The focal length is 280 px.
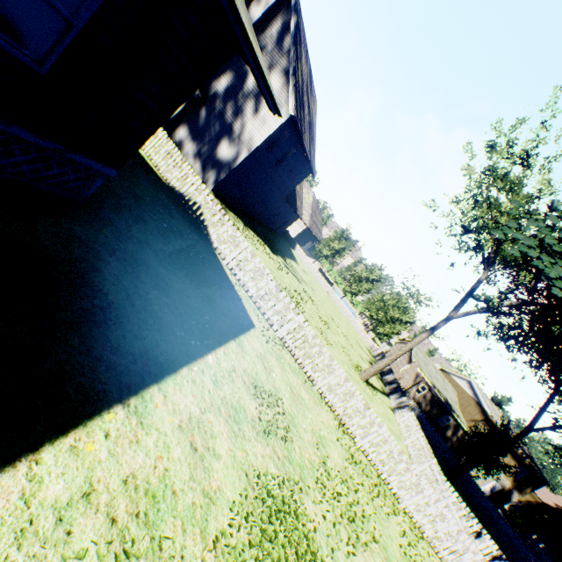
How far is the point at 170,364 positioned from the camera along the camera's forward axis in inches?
206

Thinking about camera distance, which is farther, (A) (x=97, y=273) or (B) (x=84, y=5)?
(A) (x=97, y=273)

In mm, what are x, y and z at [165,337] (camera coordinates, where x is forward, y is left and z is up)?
(5594, 2299, -1127)

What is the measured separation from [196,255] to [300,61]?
16.5m

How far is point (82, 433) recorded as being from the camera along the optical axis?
3318 mm

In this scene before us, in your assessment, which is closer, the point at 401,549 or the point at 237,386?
the point at 237,386

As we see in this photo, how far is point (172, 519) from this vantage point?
3514 mm

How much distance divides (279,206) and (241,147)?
37.7 feet

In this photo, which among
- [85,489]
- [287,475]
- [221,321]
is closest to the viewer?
[85,489]

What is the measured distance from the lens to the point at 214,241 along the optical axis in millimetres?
11445

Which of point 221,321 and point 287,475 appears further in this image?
point 221,321

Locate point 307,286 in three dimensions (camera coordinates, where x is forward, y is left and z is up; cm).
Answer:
(2681, -256, -54)

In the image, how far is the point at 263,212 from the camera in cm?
2753

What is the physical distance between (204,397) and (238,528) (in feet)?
6.78

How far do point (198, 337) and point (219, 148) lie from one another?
15.4 metres

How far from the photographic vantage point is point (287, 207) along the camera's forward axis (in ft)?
101

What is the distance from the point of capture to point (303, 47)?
62.2ft

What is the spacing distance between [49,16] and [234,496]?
10392 millimetres

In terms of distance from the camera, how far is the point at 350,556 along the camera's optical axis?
19.4ft

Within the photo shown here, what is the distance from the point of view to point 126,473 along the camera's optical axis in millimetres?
3424

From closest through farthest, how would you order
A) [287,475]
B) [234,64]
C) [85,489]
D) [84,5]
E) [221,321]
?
[85,489]
[84,5]
[287,475]
[221,321]
[234,64]

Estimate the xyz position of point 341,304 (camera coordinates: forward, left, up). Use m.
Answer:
(38.16, -8.17, -3.16)

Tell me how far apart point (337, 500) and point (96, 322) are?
6.76 m
